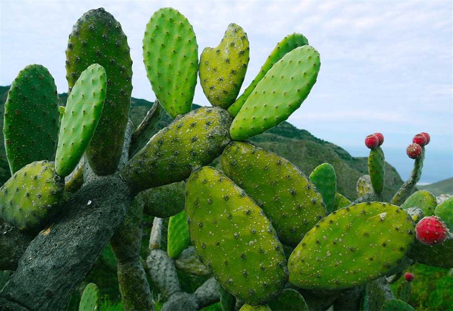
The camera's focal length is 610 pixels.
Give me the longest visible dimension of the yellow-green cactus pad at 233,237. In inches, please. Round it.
10in

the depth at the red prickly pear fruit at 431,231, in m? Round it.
1.02m

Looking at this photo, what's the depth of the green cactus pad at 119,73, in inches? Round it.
46in

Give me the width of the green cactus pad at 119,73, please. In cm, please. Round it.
12cm

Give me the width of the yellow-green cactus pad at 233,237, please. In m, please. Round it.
0.14m

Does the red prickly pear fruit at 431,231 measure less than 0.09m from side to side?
Yes

